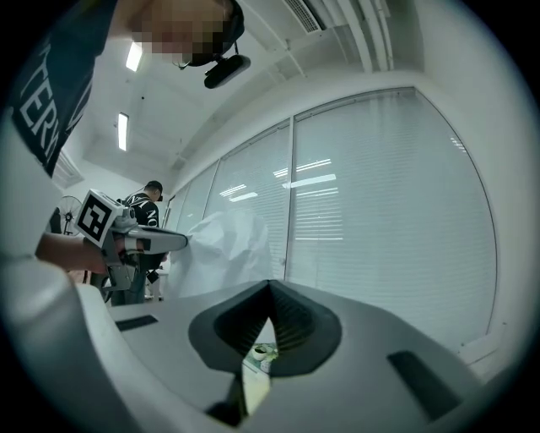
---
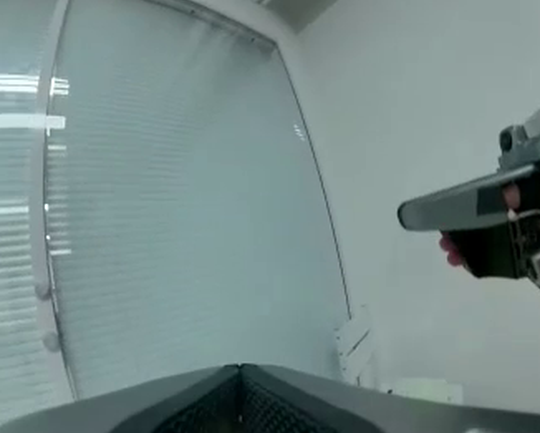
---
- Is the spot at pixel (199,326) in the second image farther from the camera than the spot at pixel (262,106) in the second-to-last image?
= no
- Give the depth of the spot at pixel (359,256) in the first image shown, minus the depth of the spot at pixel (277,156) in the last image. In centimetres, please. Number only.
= -56.6
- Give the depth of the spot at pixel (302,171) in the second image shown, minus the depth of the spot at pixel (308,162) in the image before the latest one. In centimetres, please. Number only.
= 37.8
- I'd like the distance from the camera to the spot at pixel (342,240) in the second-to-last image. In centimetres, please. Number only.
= 53.3
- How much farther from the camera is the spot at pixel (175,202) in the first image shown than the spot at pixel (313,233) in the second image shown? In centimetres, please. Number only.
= 128.0
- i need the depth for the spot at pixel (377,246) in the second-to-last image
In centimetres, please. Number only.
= 43.6
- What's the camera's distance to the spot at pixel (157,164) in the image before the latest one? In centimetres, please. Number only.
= 273.4
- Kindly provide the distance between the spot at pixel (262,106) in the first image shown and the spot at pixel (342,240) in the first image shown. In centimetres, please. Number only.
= 176.1
